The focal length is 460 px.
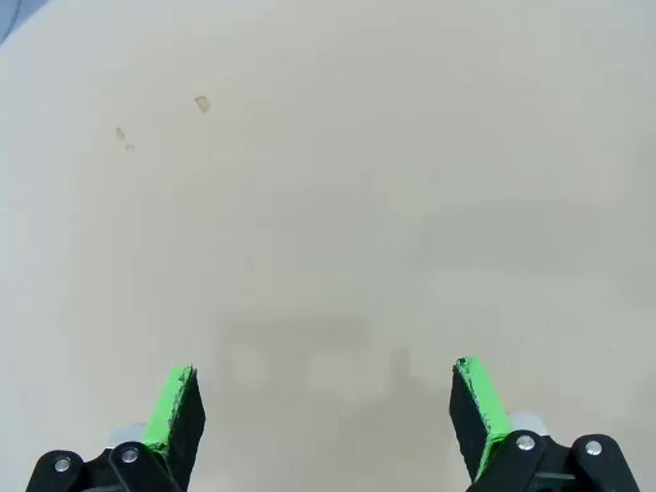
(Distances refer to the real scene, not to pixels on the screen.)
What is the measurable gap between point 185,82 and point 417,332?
0.205 meters

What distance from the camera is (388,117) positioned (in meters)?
0.255

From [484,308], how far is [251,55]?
0.664ft

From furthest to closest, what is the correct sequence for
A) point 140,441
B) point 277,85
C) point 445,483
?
point 277,85, point 445,483, point 140,441

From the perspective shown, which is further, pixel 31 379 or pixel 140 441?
pixel 31 379

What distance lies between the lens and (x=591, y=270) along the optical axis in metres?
0.233

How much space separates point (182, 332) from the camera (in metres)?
0.253

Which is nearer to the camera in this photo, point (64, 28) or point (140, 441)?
point (140, 441)

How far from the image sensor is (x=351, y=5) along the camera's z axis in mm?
267

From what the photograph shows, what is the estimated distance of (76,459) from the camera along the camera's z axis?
88 millimetres

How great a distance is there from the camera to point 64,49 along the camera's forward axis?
29.0 cm

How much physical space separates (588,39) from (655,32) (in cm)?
6.2

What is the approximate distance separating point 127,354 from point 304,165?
153 mm

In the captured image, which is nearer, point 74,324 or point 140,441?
point 140,441

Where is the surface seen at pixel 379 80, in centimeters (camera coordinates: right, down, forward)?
(3.0, -9.7, 25.9)

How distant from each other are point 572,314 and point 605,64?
0.161m

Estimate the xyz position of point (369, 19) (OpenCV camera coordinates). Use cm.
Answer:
(2.5, -14.0, 26.4)

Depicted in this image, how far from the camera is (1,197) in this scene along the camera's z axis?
0.922 ft

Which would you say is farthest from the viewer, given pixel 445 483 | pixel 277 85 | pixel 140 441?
pixel 277 85

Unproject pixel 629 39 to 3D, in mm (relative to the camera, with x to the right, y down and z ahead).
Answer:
(203, -142, 245)

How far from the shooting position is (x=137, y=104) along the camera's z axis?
0.901ft

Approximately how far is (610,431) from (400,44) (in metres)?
0.262

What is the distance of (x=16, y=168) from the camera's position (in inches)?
11.11
